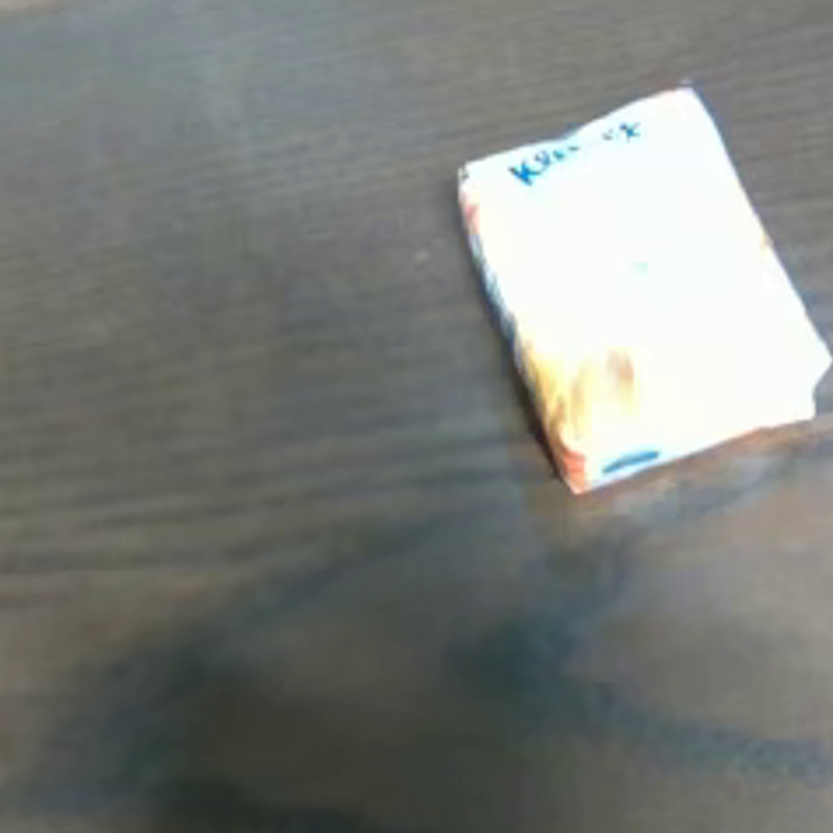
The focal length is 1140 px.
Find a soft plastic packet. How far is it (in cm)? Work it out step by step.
Position in the image: (677, 358)
Edge pixels: (587, 128), (705, 446)
Size in pixels = √((705 − 587)² + (446 − 128)²) = 339 px
Actual size ≈ 7.3 cm
Distance = focal length × actual size ÷ size in pixels = 1140 × 7.3 ÷ 339 = 24.5 cm
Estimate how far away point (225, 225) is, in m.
0.280
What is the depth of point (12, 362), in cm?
27.6
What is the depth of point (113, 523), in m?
0.257
